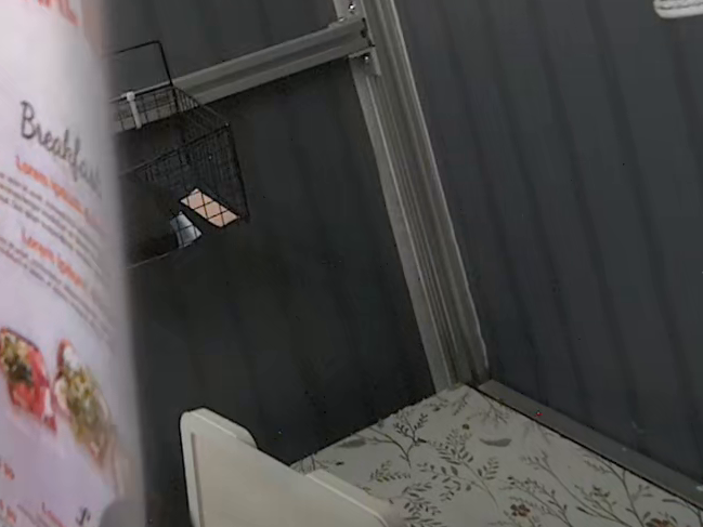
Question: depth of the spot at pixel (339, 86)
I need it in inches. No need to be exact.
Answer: 31 in

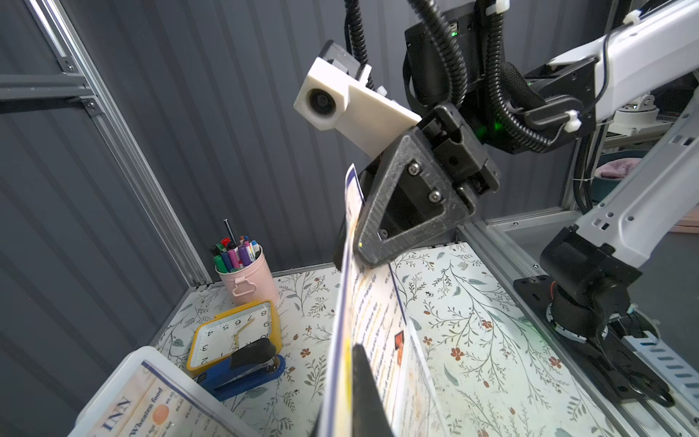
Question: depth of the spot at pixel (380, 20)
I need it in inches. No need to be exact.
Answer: 18 in

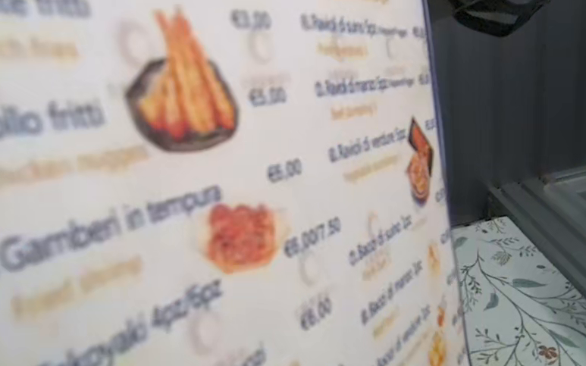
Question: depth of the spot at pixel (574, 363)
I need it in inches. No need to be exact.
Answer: 18 in

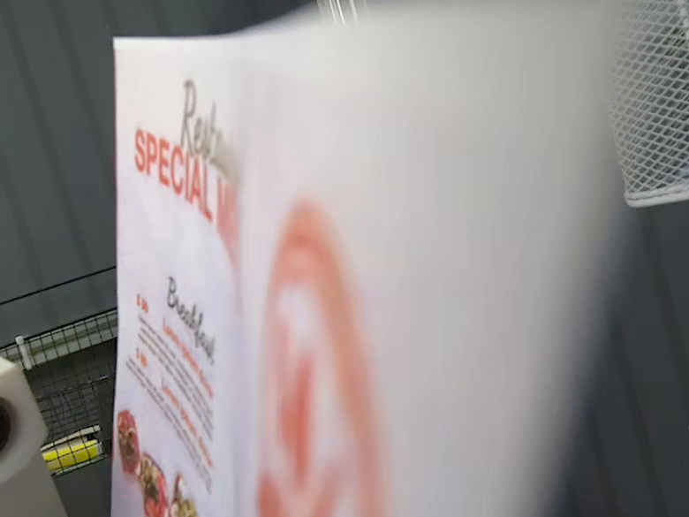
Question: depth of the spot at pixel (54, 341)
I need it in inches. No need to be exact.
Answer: 24 in

